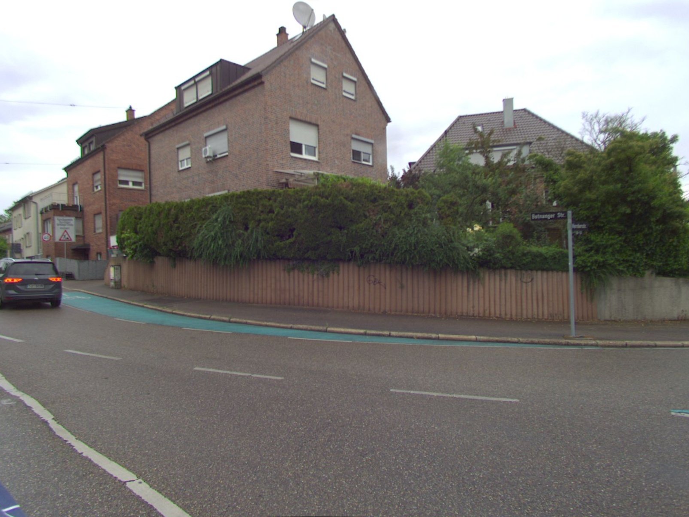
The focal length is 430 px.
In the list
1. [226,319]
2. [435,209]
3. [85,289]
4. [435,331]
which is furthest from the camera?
[85,289]

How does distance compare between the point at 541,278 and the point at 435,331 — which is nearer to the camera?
the point at 435,331

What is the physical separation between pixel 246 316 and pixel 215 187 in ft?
29.2

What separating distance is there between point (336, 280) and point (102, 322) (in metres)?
7.12

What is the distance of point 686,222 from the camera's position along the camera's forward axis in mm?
14879

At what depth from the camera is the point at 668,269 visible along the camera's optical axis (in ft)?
50.2

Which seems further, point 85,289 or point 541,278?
point 85,289

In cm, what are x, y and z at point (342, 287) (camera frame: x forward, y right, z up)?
(1442, -7, -94)

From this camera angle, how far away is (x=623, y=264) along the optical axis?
1450 cm

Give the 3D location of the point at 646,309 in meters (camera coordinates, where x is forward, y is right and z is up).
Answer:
(15.04, 10.04, -1.67)

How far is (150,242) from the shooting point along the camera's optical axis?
17.6 m

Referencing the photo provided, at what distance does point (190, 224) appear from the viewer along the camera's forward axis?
51.7 feet

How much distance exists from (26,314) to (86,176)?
71.2ft

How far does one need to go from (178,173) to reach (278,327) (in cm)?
1407

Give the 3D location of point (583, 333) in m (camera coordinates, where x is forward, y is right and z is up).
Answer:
(11.15, 5.94, -1.81)

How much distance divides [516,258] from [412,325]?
4.74 m

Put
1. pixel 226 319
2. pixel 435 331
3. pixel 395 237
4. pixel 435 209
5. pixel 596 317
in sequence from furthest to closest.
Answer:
pixel 435 209 → pixel 596 317 → pixel 395 237 → pixel 226 319 → pixel 435 331

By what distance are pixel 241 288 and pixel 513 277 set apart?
9292 millimetres

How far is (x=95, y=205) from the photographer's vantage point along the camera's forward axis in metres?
29.4

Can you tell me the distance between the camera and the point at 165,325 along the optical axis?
1132 cm

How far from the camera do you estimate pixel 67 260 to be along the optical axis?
30603 millimetres

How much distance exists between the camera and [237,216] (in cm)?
1478

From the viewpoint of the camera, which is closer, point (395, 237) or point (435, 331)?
point (435, 331)
